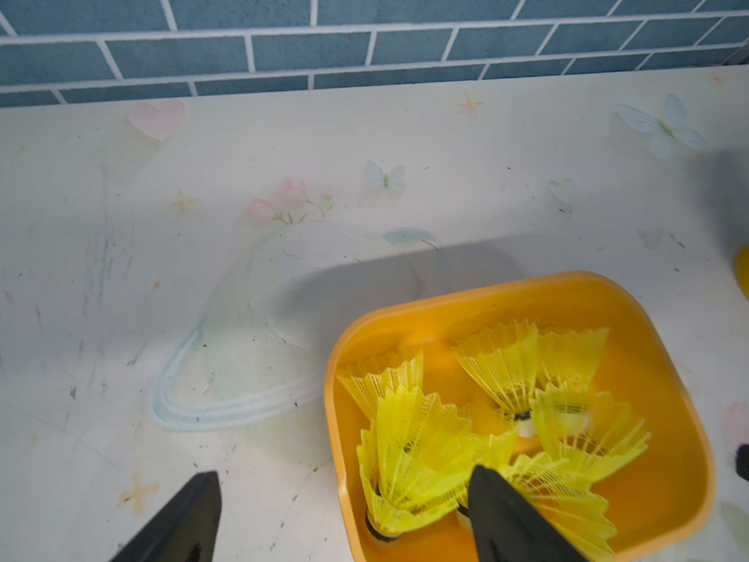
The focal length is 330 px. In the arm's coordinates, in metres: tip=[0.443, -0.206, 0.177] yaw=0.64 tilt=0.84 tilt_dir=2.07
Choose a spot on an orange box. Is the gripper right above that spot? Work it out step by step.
Orange box: pixel (658, 493)
Spot straight below the gripper: (311, 443)
Gap right in the picture ≈ 0.231 m
Gap up in the picture ≈ -0.030 m
Picture right, in the arm's axes = (cos(yaw), sin(yaw)) = (cos(0.64), sin(0.64)) = (0.802, 0.597)
Picture up, in the arm's axes = (-sin(yaw), cos(yaw)) = (-0.597, 0.802)
Move = gap right × picture right + gap up × picture up = 0.231 × (0.802, 0.597) + (-0.030) × (-0.597, 0.802) = (0.203, 0.114) m
New position = tip + move = (0.443, -0.206) + (0.203, 0.114) = (0.646, -0.092) m
Distance to move = √(0.203² + 0.114²) = 0.233 m
Lined up (within 0.02 m)? 0.233 ≥ 0.02, so no
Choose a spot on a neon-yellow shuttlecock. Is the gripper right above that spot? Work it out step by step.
Neon-yellow shuttlecock: pixel (590, 430)
Spot straight below the gripper: (311, 443)
Gap right in the picture ≈ 0.201 m
Gap up in the picture ≈ 0.007 m
Picture right, in the arm's axes = (cos(yaw), sin(yaw)) = (cos(0.64), sin(0.64)) = (0.802, 0.597)
Picture up, in the arm's axes = (-sin(yaw), cos(yaw)) = (-0.597, 0.802)
Move = gap right × picture right + gap up × picture up = 0.201 × (0.802, 0.597) + 0.007 × (-0.597, 0.802) = (0.157, 0.126) m
New position = tip + move = (0.443, -0.206) + (0.157, 0.126) = (0.600, -0.080) m
Distance to move = √(0.157² + 0.126²) = 0.201 m
Lined up (within 0.02 m)? 0.201 ≥ 0.02, so no
